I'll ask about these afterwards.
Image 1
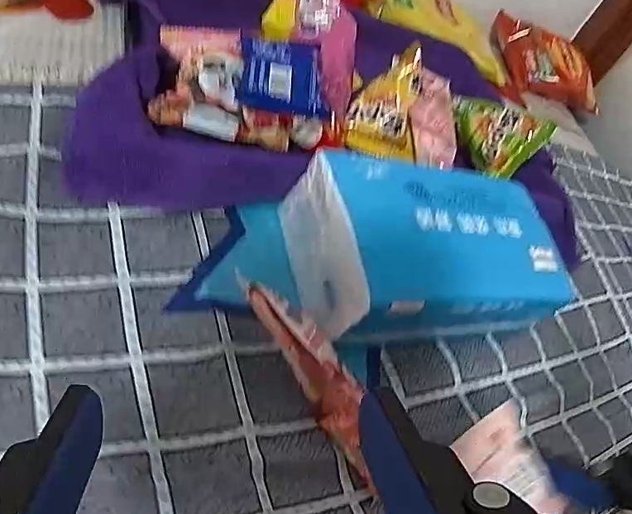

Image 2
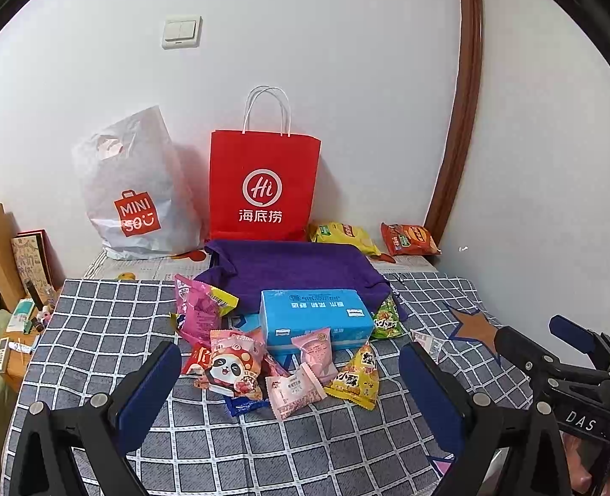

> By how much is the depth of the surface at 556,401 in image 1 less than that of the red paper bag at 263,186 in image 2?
0.247 m
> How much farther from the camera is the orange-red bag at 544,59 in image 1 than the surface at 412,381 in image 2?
0.504 m
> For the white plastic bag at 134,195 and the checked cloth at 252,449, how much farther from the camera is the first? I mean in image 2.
About 0.220 m
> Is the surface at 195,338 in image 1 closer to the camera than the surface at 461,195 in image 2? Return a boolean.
True
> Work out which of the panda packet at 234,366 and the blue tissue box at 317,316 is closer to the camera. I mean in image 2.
The panda packet
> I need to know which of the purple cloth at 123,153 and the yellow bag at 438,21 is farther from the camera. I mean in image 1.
The yellow bag
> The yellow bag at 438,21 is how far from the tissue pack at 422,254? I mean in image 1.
About 0.364 m
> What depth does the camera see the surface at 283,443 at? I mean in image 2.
About 0.224 m
